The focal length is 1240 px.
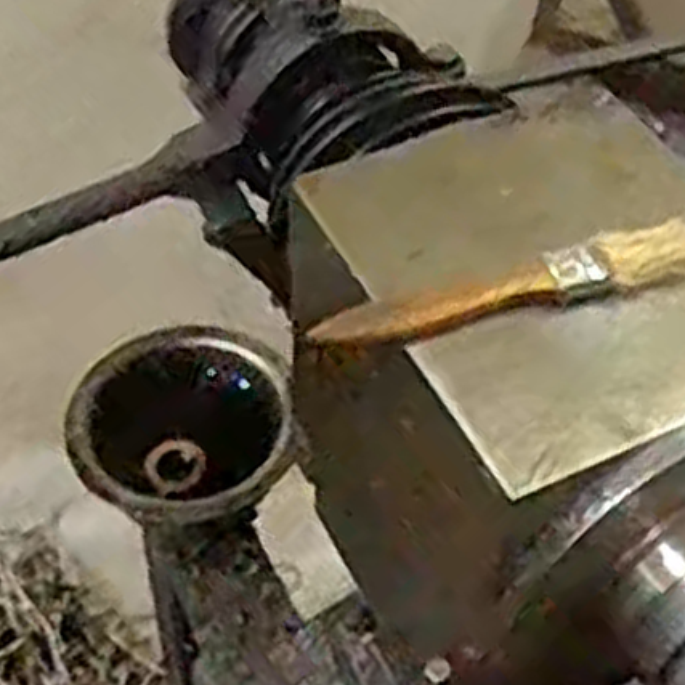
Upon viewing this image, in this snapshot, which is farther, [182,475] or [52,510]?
[52,510]

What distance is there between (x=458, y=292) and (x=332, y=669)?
1.041ft

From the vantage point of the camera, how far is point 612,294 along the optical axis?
17.86 inches

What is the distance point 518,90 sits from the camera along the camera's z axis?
1.945 ft

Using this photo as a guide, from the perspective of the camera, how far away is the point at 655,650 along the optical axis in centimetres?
44.0

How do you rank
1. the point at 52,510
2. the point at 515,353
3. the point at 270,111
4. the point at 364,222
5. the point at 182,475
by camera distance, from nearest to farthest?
the point at 515,353 < the point at 364,222 < the point at 270,111 < the point at 182,475 < the point at 52,510

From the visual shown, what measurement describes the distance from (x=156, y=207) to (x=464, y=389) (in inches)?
51.96

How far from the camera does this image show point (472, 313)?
0.45m

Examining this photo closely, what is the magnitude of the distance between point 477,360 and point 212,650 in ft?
1.17

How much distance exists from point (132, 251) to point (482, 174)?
1274 mm

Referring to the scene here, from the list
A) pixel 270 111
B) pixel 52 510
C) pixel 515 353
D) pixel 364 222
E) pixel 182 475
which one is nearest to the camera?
pixel 515 353

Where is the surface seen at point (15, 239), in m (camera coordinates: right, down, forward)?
(-0.157, -0.050, 0.601)

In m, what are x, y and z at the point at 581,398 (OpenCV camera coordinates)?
(0.082, 0.019, 0.428)

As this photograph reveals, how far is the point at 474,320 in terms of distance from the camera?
0.45 metres

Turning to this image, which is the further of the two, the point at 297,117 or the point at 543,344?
the point at 297,117

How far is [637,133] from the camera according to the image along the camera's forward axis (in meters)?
0.52

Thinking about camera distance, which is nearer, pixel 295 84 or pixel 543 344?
pixel 543 344

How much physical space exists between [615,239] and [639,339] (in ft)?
0.14

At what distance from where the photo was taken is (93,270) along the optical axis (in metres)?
1.73

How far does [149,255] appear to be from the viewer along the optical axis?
173.0 cm

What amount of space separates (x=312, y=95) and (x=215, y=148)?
0.185 feet

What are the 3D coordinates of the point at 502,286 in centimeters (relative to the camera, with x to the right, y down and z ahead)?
(5.8, -2.1, 44.9)

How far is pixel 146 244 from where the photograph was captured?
1.73 metres
